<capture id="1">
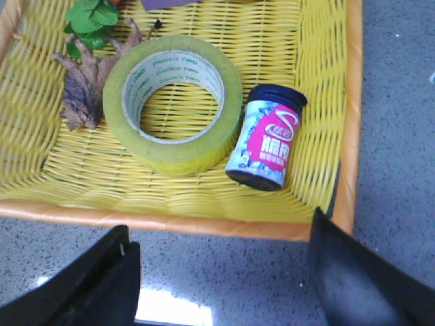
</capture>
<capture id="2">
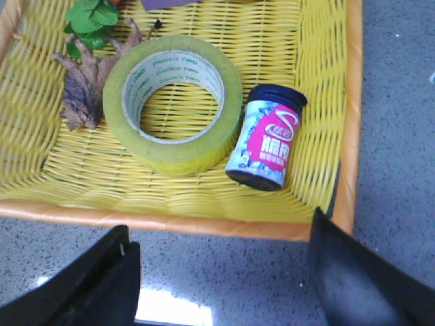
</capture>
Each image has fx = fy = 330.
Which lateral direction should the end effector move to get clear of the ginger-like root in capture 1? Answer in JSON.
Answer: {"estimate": "right"}
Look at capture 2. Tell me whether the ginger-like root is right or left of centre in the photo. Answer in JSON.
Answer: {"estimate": "left"}
